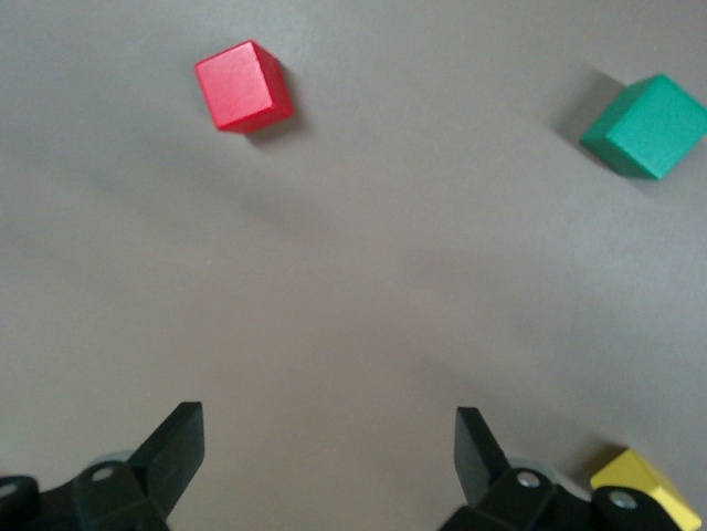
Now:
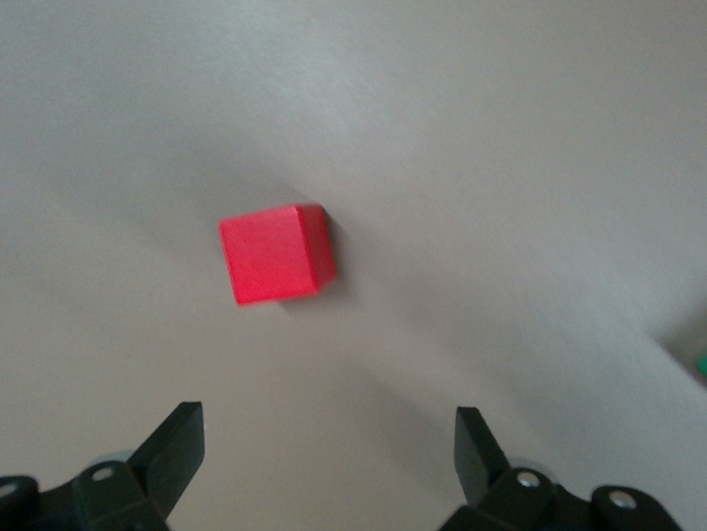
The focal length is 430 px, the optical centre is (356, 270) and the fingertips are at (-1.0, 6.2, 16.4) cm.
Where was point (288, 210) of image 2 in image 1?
[245, 45]
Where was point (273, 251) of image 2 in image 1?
[237, 80]
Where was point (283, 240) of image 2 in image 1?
[244, 70]
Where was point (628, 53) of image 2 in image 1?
out of view
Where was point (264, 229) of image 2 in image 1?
[228, 63]
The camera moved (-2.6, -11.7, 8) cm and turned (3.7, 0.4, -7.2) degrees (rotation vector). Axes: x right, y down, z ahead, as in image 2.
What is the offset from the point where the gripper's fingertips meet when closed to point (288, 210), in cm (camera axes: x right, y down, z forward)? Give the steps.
In image 1: (245, 45)
Lens distortion: small
Corrected for the turn = (245, 45) rotated by (-3.7, -0.4, 7.2) degrees = (272, 67)
Disparity in y = 67 - 210 = -143 px
Pixels from centre = 67 - 270 = -203 px
Depth = (focal length * move down - pixels from centre * move ahead) / disparity = (430 * (-11.7) - (-203) * 8) / (-143) = (-5031 - (-1624)) / (-143) = -3407 / (-143) = 23.8 cm
Right of the camera = (x - centre x) * depth / focal length = (288 - 356) * 23.8 / 430 = -3.8 cm
Down from the camera = (y - centre y) * depth / focal length = (210 - 270) * 23.8 / 430 = -3.3 cm
From the fingertips = (right, down, depth) - fingertips = (-3.8, -3.3, 23.8) - (-1.0, 6.2, 16.4) = (-2.8, -9.5, 7.4) cm
Between the fingers? no
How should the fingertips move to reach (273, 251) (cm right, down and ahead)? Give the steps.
In image 1: (237, 80)
Lens distortion: small
Corrected for the turn = (237, 80) rotated by (-3.7, -0.4, 7.2) degrees = (259, 99)
Disparity in y = 99 - 251 = -152 px
Pixels from centre = 99 - 270 = -171 px
Depth = (focal length * move down - pixels from centre * move ahead) / disparity = (430 * (-11.7) - (-171) * 8) / (-152) = (-5031 - (-1368)) / (-152) = -3663 / (-152) = 24.1 cm
Right of the camera = (x - centre x) * depth / focal length = (273 - 356) * 24.1 / 430 = -4.7 cm
Down from the camera = (y - centre y) * depth / focal length = (251 - 270) * 24.1 / 430 = -1.1 cm
From the fingertips = (right, down, depth) - fingertips = (-4.7, -1.1, 24.1) - (-1.0, 6.2, 16.4) = (-3.7, -7.3, 7.7) cm
Between the fingers? no
